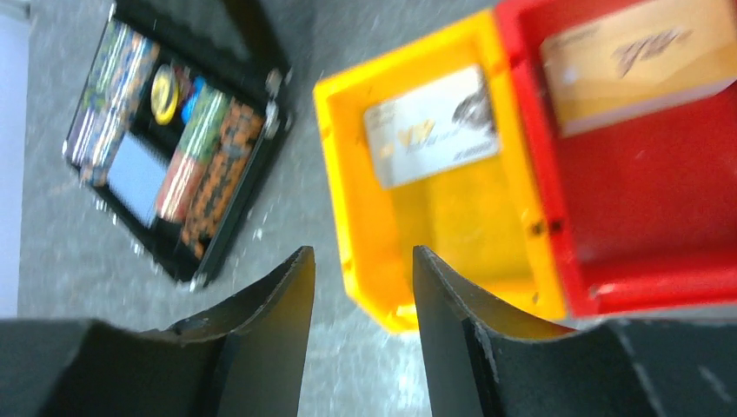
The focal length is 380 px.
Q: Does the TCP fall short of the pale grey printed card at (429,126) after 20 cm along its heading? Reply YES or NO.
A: NO
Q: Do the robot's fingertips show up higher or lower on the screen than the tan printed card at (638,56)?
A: lower
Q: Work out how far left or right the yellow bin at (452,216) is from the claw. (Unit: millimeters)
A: right: 66 mm
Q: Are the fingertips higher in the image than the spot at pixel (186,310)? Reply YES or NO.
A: YES
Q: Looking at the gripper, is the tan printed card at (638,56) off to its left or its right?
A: right
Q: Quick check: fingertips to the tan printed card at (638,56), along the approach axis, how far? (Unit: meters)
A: 0.114 m
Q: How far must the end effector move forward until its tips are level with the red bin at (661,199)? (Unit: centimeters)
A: 6.7 cm
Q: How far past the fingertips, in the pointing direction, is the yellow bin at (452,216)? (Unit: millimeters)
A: 95 mm
